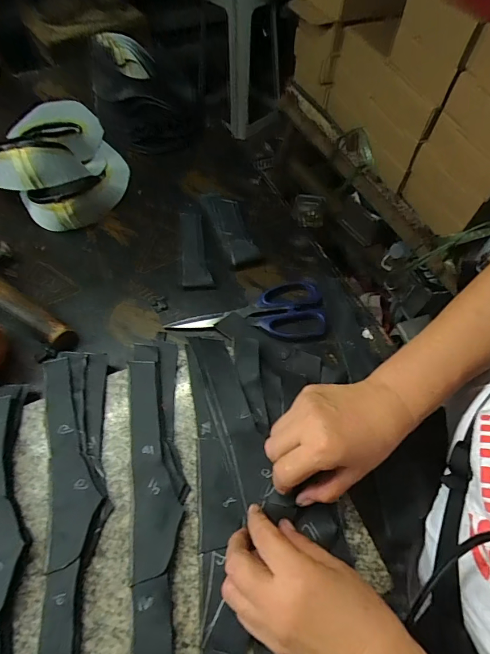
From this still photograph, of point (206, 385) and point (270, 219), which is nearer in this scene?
point (206, 385)

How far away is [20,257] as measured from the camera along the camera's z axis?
502 millimetres

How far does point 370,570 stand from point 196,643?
5.81 inches

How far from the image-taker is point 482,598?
252 mm

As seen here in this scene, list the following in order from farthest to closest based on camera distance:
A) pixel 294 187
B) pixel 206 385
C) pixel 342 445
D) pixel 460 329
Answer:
pixel 294 187 > pixel 206 385 > pixel 460 329 > pixel 342 445

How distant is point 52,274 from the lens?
0.492 metres

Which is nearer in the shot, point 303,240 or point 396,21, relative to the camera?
point 303,240

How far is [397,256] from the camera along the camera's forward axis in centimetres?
109.8

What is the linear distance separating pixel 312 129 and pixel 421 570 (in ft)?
3.982

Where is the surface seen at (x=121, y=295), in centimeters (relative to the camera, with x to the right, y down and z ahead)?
(-16.1, -4.1, 47.3)

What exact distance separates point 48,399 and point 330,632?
318 millimetres

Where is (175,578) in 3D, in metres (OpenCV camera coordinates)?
(-0.056, 0.205, 0.297)

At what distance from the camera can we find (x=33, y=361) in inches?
16.58

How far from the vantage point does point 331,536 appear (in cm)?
30.7

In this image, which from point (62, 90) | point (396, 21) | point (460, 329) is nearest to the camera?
point (460, 329)

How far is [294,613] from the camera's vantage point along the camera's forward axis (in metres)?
0.231

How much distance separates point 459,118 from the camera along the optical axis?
74.2 cm

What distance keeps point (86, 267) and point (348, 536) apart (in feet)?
1.462

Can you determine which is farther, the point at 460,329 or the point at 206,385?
the point at 206,385

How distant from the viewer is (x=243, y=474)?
333 mm

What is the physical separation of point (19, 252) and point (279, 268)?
0.362m

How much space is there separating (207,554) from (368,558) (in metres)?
0.135

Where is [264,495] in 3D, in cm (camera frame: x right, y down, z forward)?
(1.7, 14.8, 32.0)
